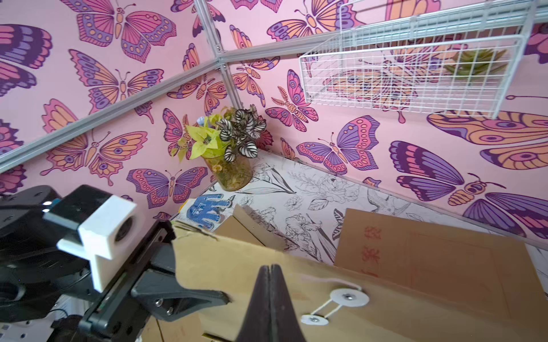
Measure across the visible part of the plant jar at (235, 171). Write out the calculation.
Actual size ~ 14.7 cm
Opposite edges: (214, 174), (252, 169)
Apparent size = sqrt((252 - 214)**2 + (174 - 169)**2) = 38 px
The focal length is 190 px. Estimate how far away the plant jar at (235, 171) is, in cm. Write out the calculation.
Depth = focal length * actual size / apparent size = 190 * 14.7 / 38 = 73.5 cm
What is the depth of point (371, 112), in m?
0.50
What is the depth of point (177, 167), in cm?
78.5
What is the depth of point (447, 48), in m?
0.34
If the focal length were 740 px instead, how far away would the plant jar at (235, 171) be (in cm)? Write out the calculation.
Depth = focal length * actual size / apparent size = 740 * 14.7 / 38 = 286.3 cm
